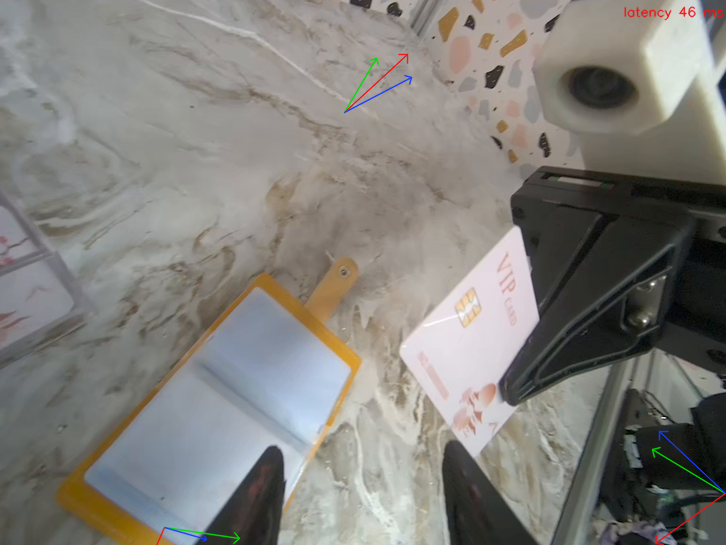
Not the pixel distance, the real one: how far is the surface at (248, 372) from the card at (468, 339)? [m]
Around 0.153 m.
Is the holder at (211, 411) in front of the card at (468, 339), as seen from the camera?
Nope.
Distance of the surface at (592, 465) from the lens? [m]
Around 0.345 m.
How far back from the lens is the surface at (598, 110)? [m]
Around 0.102 m.
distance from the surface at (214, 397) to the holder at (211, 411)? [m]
Around 0.007 m.
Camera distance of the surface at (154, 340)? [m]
Around 0.197 m.
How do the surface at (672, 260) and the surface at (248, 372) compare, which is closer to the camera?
The surface at (672, 260).
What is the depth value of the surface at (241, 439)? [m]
Around 0.186 m.
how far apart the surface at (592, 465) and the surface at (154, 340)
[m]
Around 0.442 m.
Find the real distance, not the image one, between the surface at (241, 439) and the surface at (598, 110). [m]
Around 0.220 m.
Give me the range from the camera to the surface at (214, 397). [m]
Around 0.189 m.
